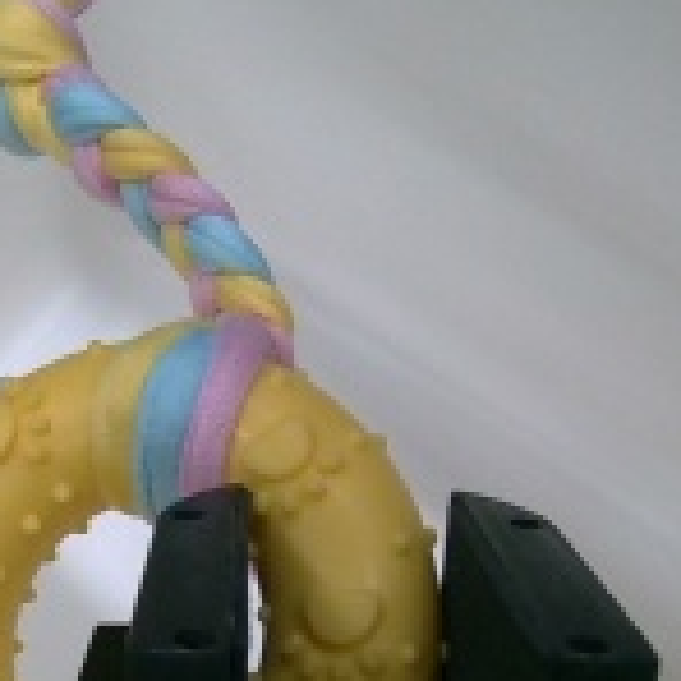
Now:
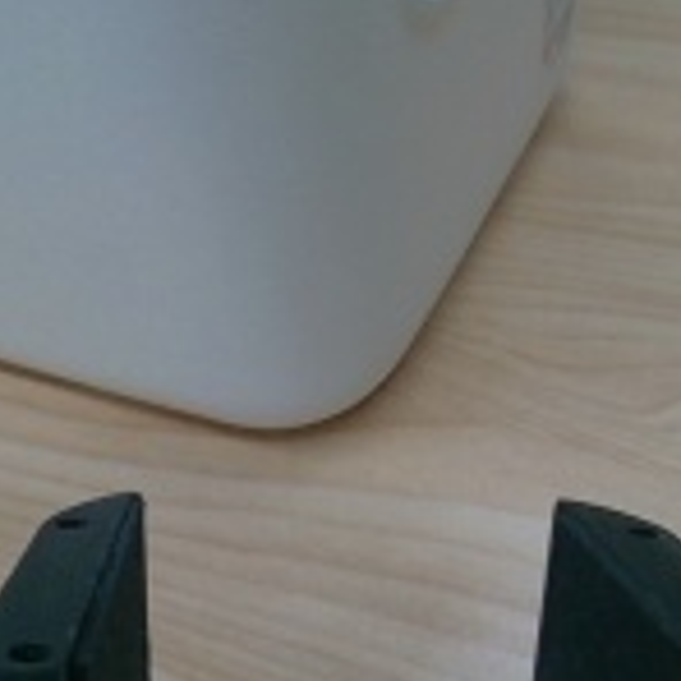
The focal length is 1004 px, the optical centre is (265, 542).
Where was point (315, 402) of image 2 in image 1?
out of view
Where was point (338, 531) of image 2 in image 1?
out of view
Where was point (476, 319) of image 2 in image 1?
out of view
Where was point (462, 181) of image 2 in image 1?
out of view
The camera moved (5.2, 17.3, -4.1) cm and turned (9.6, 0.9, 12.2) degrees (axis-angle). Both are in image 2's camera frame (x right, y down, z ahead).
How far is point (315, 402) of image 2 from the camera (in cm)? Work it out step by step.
In image 1: out of view, so can't triangulate
Estimated depth ~ 22.4 cm
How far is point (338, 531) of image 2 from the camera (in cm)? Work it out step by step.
In image 1: out of view, so can't triangulate
Estimated depth ~ 22.5 cm
